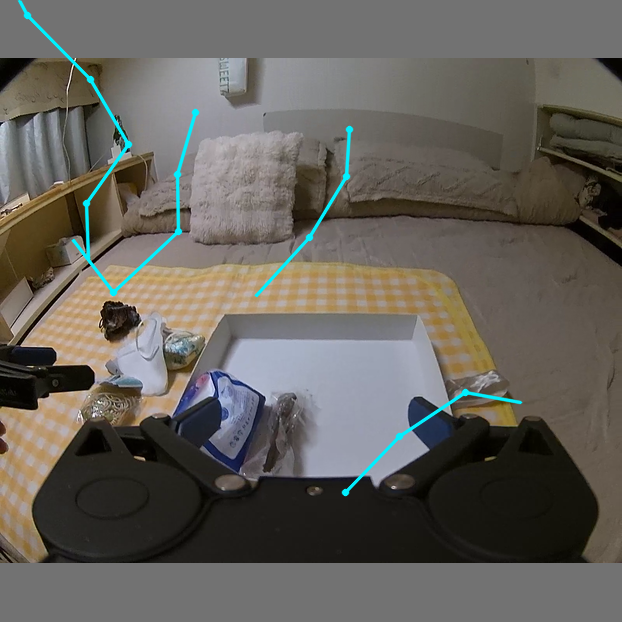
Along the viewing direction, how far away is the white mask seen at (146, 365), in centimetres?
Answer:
41.1 cm
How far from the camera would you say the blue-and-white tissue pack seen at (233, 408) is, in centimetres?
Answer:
30.2 cm
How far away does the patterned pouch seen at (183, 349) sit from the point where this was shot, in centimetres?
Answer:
40.8 cm
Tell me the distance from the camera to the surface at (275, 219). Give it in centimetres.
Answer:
78.2 cm
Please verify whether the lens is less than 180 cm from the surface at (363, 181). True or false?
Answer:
true
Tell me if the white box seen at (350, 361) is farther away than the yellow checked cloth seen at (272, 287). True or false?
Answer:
false
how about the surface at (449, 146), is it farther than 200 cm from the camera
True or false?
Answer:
false
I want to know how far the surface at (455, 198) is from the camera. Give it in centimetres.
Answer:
87.7 cm
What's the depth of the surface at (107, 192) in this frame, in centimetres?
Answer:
82.3 cm
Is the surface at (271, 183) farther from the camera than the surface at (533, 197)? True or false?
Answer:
false
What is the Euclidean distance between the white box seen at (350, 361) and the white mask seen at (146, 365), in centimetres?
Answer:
32.9 cm
